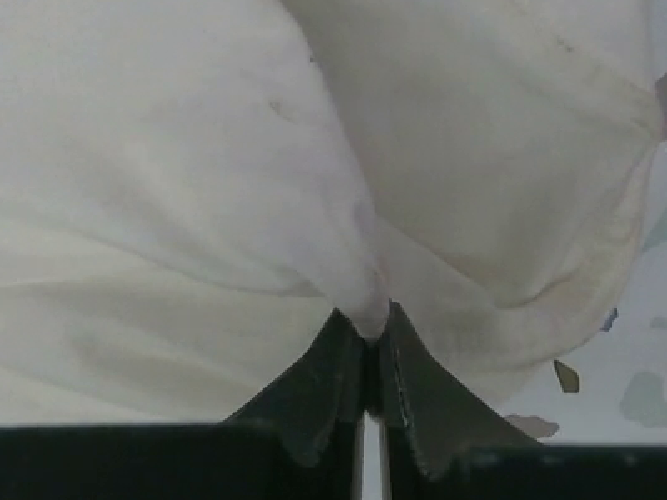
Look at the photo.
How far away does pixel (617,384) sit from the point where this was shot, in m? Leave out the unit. 0.174
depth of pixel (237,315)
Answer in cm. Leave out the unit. 17.7
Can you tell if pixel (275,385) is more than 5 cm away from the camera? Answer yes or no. Yes
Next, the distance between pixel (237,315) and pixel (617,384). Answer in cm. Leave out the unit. 10.5
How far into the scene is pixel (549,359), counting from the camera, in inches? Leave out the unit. 6.7
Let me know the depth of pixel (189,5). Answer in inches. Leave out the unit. 5.7
